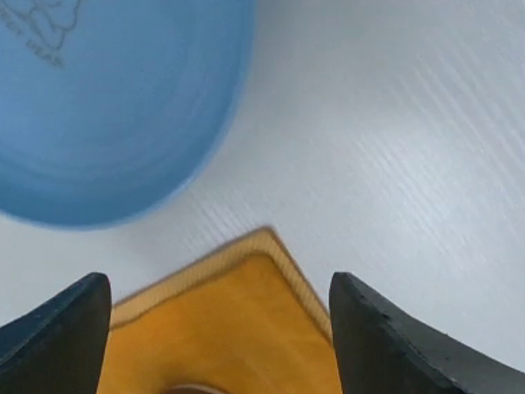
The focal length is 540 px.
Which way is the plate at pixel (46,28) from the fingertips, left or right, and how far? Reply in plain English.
2.9 inches left to line up with the plate at pixel (46,28).

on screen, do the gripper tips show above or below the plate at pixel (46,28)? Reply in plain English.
In the image, the gripper tips are below the plate at pixel (46,28).

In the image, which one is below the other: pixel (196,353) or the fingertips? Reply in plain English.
In the image, pixel (196,353) is below the fingertips.

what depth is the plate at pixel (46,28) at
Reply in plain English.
Somewhere near 9.0 inches.

